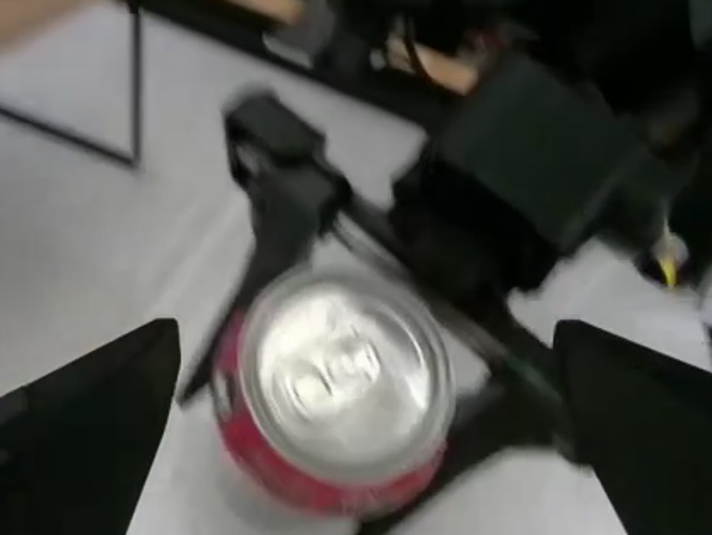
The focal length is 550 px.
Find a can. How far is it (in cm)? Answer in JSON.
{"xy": [332, 378], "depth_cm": 13.7}
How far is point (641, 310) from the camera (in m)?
0.43
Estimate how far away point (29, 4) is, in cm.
24.6
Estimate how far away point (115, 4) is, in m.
0.56
